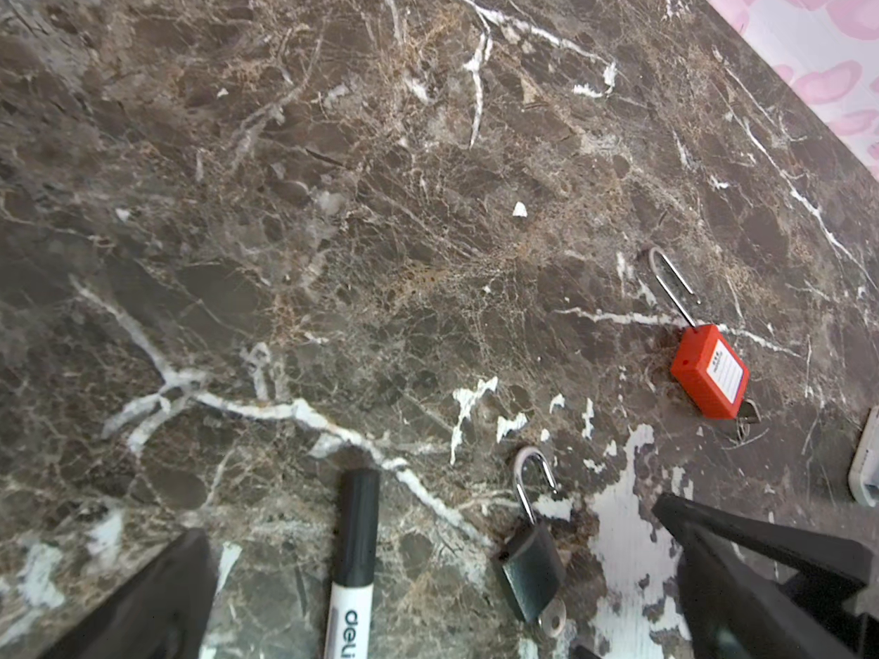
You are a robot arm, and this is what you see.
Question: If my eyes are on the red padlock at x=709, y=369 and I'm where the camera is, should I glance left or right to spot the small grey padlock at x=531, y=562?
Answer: Left

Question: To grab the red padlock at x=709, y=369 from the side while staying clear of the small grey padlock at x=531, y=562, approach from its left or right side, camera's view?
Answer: Right

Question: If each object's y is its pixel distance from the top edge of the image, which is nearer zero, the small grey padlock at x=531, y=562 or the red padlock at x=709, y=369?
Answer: The red padlock

